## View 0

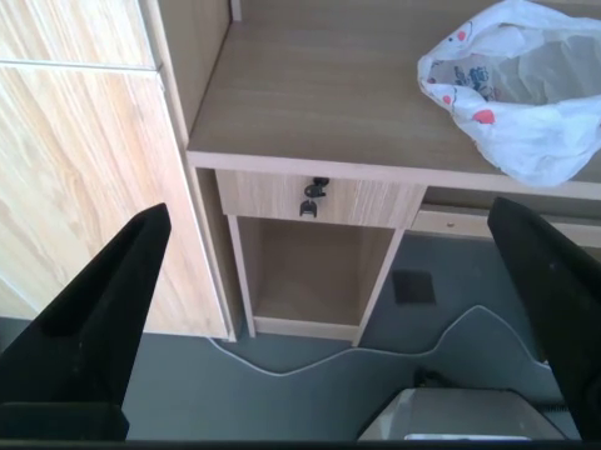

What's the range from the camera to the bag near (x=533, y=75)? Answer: around 65.1cm
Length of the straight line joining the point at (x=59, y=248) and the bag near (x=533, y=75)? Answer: around 83.7cm
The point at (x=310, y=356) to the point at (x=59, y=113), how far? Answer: around 82.1cm
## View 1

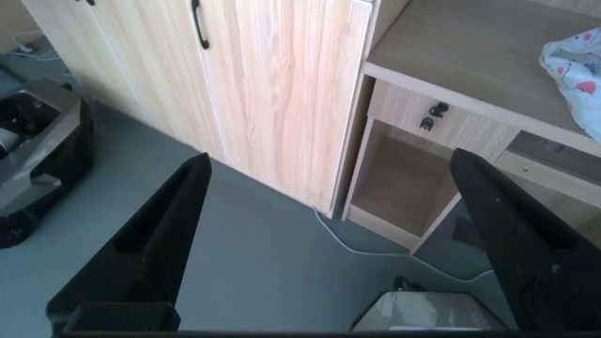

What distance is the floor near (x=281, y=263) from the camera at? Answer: around 107.5cm
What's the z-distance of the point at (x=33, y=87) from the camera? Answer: around 119.6cm
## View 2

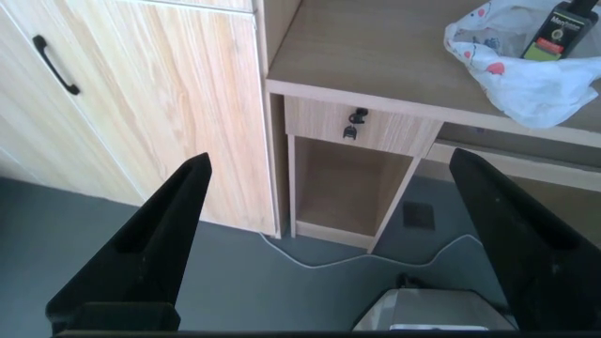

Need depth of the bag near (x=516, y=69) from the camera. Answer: around 45.5cm
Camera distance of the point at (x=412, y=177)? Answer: around 126.9cm
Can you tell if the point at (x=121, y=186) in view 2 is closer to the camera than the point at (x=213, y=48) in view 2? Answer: no
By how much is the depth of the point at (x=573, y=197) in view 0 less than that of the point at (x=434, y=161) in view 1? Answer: 67.1cm
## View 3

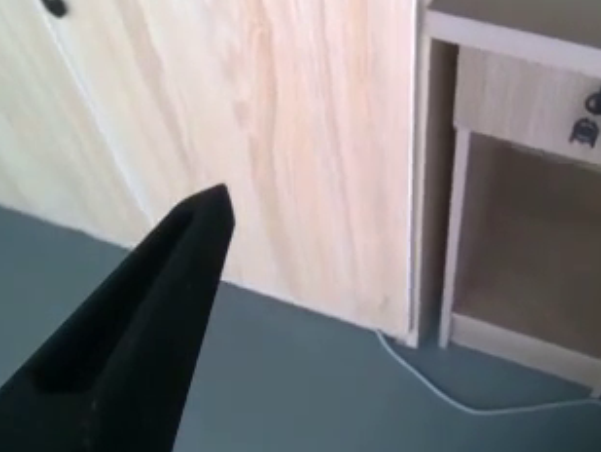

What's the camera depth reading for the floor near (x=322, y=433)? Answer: around 103.8cm
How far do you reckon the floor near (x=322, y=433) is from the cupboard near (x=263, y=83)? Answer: around 59.1cm
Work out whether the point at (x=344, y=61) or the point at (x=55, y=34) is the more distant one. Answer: the point at (x=55, y=34)
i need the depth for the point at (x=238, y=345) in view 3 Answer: around 115.5cm
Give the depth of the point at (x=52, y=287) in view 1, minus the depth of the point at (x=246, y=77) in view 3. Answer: 26.4cm
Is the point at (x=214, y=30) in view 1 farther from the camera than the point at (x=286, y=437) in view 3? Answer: no
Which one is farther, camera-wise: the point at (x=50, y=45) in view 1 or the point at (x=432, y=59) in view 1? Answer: the point at (x=50, y=45) in view 1
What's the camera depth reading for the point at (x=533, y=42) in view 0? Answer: around 66.2cm
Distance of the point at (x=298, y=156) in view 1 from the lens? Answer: around 95.3cm
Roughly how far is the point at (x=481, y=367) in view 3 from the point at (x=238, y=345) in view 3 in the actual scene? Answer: around 42.5cm
